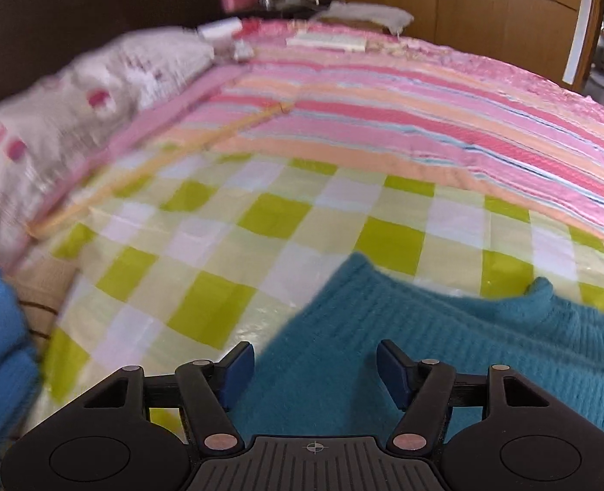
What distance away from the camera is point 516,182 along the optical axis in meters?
0.324

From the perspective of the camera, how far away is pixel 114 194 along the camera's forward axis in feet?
1.189

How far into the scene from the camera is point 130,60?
47.3cm

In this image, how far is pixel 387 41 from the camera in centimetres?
76.3

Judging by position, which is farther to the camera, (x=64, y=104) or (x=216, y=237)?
(x=64, y=104)

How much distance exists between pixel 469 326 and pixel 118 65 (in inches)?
25.73

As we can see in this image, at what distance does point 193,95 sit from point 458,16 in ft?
5.485

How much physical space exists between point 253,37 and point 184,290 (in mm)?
864

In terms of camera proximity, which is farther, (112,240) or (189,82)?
(189,82)

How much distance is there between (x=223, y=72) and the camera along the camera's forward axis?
0.573 metres

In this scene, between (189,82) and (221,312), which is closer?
(221,312)

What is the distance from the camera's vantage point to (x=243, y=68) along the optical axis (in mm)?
605

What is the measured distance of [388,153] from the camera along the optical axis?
375mm

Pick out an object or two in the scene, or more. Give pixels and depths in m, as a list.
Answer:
- striped pink blanket (445, 122): 0.425 m
- checked sheet (272, 230): 0.290 m

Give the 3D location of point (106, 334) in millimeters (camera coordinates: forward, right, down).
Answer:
(227, -165, 71)

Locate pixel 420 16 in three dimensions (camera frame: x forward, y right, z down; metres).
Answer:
(1.412, 0.651, -1.337)

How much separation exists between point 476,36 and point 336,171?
1768 millimetres

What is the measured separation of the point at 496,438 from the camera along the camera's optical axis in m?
0.048
